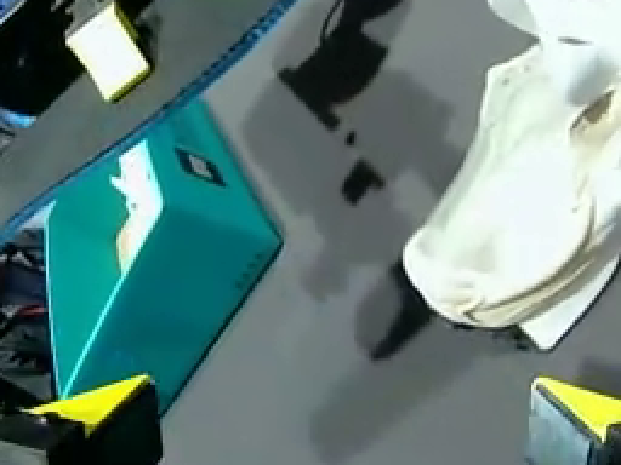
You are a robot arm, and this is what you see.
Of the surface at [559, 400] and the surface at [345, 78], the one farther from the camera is the surface at [345, 78].
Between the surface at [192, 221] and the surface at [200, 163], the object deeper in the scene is the surface at [200, 163].
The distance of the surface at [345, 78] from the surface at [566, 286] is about 0.33m.
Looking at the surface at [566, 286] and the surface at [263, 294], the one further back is the surface at [263, 294].
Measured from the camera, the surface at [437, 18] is 0.44m away.
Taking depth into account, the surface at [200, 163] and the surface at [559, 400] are 0.51m apart.
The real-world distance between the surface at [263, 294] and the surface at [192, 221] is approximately 0.11m.
